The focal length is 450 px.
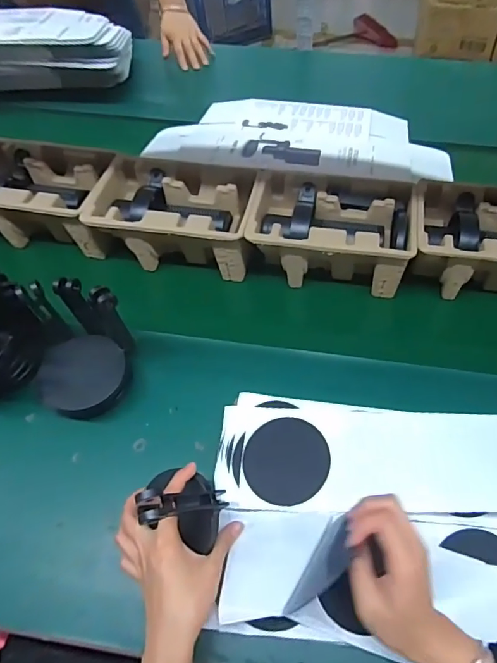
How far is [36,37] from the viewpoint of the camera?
972 millimetres

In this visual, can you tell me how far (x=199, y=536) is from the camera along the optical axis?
1.448 feet

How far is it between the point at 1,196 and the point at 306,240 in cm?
44.8

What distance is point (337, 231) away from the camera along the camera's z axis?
1.892ft

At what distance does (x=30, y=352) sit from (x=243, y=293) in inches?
11.71

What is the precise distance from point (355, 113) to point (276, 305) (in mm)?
395

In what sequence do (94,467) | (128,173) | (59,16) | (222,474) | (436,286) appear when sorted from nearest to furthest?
(222,474)
(94,467)
(436,286)
(128,173)
(59,16)

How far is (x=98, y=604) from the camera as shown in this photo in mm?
480

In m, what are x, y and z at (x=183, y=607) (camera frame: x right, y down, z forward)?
(-0.053, 0.236, 0.402)

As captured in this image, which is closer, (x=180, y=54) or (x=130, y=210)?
(x=130, y=210)

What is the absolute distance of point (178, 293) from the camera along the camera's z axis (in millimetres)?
750

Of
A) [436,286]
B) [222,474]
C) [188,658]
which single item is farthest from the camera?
[436,286]

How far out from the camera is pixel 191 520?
44.5 cm

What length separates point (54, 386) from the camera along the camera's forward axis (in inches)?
22.45

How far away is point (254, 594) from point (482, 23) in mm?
1873

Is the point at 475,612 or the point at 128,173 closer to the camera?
the point at 475,612

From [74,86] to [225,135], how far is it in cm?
51.0

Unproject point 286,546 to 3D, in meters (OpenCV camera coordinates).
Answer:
(0.041, 0.213, 0.448)

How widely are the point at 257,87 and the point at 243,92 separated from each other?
47mm

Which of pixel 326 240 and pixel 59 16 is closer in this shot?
pixel 326 240

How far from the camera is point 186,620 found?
1.307ft

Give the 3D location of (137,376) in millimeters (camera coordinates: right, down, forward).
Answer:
(-137, 56, 599)

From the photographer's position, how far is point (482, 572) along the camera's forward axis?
0.421 meters
